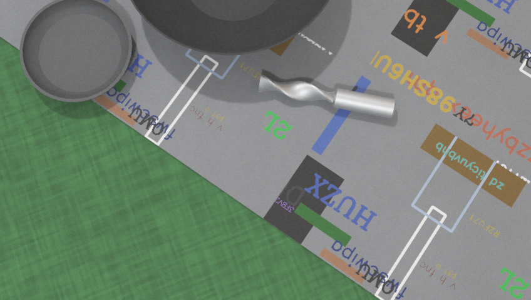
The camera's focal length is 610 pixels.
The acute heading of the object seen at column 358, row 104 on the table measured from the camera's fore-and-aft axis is 78 deg.
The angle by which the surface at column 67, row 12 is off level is 37 deg.
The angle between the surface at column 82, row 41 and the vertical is 90 deg.
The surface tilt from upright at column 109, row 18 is 50 deg.
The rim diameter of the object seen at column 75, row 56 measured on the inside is 6.9 cm.
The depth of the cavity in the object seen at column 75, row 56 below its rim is 0.9 cm.
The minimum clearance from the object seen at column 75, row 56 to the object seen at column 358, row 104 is 8.6 cm.
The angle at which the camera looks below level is 79 deg.
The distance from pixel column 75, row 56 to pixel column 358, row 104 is 19.0 cm.
